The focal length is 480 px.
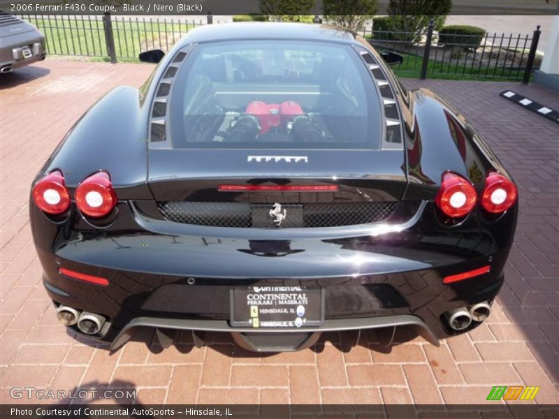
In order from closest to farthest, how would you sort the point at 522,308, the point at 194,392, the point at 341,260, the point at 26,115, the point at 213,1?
the point at 341,260 < the point at 194,392 < the point at 522,308 < the point at 26,115 < the point at 213,1

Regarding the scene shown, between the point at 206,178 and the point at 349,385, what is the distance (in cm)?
128

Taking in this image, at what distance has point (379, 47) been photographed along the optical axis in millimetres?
12586

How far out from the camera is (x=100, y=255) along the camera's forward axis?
1.99m

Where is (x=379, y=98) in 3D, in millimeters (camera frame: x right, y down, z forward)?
(527, -590, 2523)

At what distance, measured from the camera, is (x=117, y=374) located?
2424 mm

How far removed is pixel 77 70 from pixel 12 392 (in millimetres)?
8735

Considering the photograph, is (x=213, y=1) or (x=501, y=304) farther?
(x=213, y=1)

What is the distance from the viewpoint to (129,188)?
1954 mm

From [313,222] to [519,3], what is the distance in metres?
35.4

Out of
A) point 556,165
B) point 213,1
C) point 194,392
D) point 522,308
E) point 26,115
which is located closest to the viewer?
point 194,392

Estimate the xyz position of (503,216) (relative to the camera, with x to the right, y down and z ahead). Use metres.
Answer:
(1.00, 0.03, 2.14)

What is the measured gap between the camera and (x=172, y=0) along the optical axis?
1065 inches

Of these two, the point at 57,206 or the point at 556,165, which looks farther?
the point at 556,165

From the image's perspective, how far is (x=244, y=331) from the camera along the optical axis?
2.05 metres

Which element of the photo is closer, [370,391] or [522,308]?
[370,391]

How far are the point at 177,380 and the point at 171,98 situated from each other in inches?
56.5

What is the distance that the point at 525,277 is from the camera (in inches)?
128

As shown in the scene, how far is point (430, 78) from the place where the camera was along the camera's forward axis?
34.1 feet

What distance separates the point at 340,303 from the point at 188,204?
2.52 feet

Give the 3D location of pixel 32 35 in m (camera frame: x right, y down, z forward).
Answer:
(-4.32, -3.05, 8.34)

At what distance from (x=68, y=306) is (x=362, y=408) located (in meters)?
1.45

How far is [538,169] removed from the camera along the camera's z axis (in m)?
5.22
